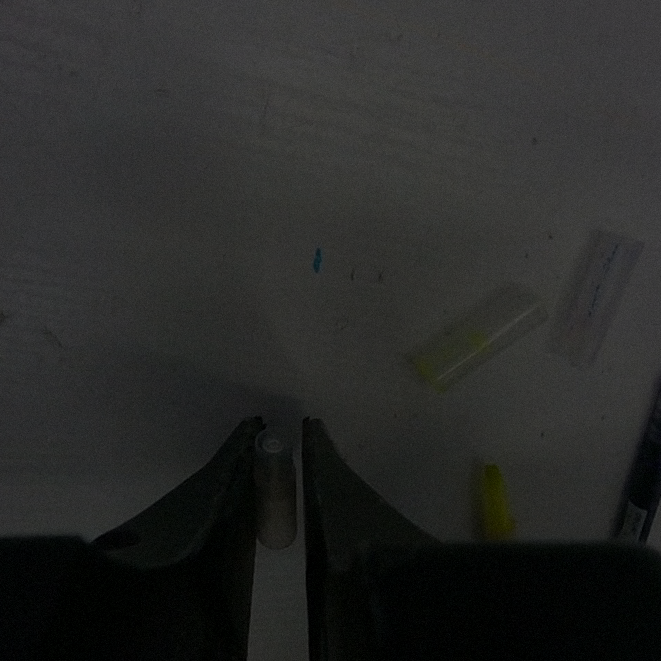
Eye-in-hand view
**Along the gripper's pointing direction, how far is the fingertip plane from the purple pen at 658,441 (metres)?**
Approx. 0.016 m

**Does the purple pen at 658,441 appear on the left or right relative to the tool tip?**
Right

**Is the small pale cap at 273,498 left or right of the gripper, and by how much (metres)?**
Left by 0.003 m

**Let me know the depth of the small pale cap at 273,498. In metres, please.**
Approx. 0.131 m

